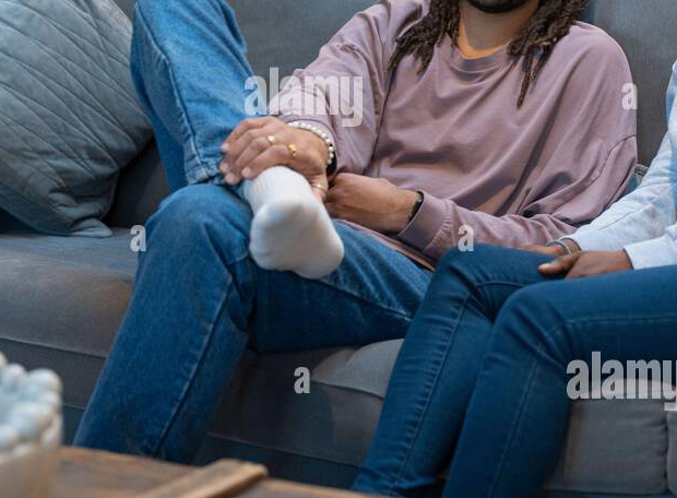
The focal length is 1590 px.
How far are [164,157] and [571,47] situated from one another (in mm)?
627

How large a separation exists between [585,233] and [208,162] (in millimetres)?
516

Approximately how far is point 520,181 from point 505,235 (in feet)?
0.54

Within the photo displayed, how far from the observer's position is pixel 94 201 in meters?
2.74

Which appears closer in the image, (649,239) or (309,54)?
(649,239)

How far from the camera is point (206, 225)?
1.93 m

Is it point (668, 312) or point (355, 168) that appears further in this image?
point (355, 168)

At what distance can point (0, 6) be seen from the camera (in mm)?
2709

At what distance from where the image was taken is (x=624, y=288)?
6.22 feet

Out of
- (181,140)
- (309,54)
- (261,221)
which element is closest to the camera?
(261,221)

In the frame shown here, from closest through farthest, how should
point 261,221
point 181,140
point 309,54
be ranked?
point 261,221 < point 181,140 < point 309,54

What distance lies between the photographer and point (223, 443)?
84.9 inches

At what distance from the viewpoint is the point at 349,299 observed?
2046 millimetres

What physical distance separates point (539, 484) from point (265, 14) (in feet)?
3.80

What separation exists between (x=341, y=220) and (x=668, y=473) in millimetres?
606

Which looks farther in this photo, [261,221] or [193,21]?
[193,21]

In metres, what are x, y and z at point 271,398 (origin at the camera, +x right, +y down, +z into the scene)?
(-0.09, 0.19, 2.09)

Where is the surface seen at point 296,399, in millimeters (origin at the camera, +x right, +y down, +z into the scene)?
(-54, 193, 2064)

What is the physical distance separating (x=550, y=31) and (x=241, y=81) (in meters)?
0.48

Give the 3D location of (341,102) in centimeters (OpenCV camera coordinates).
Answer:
(0, -22, 237)

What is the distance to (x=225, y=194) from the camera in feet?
6.61

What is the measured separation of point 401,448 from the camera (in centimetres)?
185

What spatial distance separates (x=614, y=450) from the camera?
6.14ft
